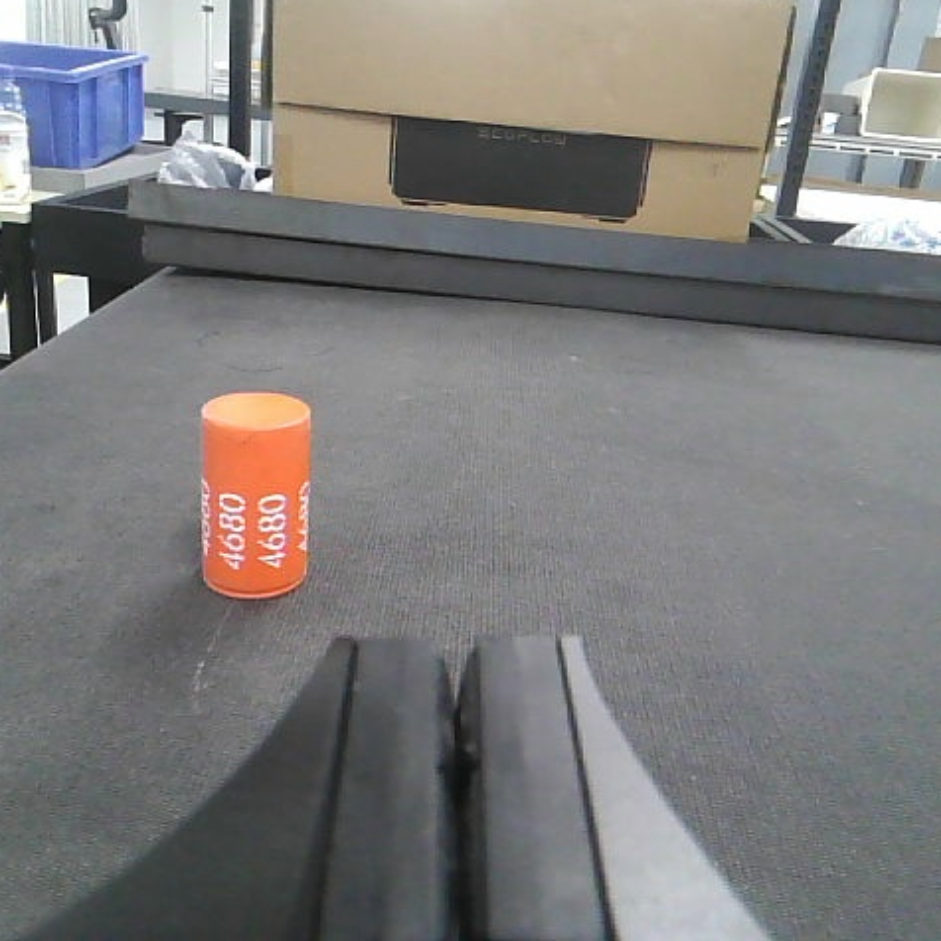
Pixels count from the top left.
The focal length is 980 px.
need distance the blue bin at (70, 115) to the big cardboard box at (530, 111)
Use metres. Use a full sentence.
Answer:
Taking depth into account, the blue bin at (70, 115) and the big cardboard box at (530, 111) are 0.883 m apart.
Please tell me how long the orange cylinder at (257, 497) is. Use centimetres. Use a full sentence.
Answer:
In real life, the orange cylinder at (257, 497) is about 8.7 cm long.
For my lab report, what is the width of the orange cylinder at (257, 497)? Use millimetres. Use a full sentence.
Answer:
To fit around the orange cylinder at (257, 497), the fingers should spread 43 mm.
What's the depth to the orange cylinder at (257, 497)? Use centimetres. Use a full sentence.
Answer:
The orange cylinder at (257, 497) sits 39.5 cm from the camera.
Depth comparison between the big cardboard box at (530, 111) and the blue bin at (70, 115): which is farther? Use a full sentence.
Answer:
From the camera's viewpoint, the farther of the big cardboard box at (530, 111) and the blue bin at (70, 115) is the blue bin.
